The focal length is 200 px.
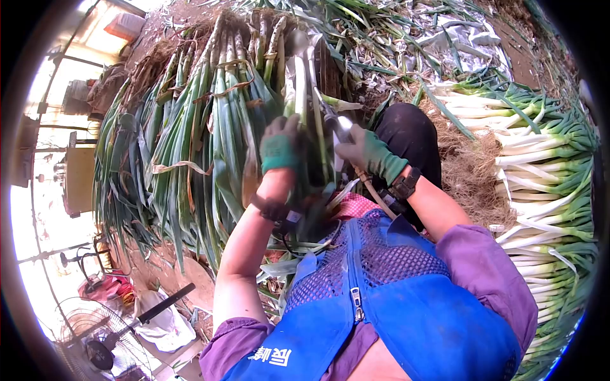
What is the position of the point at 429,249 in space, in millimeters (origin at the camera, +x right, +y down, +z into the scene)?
(216, 97, 293)

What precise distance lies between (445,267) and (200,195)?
527mm

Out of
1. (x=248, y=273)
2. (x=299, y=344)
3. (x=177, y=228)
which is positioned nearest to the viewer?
(x=299, y=344)

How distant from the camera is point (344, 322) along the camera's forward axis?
17.9cm

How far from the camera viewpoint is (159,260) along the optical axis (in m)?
1.221

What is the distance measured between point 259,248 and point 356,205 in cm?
23.0

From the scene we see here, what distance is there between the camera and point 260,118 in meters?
0.490

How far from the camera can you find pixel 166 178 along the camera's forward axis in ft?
1.343

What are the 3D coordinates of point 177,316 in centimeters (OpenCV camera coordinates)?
(-119.2, 109.3, 121.4)

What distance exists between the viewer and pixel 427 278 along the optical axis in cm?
19.2

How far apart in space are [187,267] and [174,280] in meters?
0.373

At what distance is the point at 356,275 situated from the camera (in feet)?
0.738

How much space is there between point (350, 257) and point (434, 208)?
0.613ft

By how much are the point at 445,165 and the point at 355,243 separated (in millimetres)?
498

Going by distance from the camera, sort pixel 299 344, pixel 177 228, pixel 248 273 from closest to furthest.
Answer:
pixel 299 344, pixel 248 273, pixel 177 228

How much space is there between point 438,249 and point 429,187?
0.383 ft

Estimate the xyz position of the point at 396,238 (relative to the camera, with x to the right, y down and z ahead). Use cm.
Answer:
(13.3, 6.5, 27.1)

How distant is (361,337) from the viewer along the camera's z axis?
156 millimetres

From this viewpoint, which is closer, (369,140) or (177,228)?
(369,140)

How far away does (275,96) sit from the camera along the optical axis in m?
0.531

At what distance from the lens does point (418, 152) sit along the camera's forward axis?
1.161ft
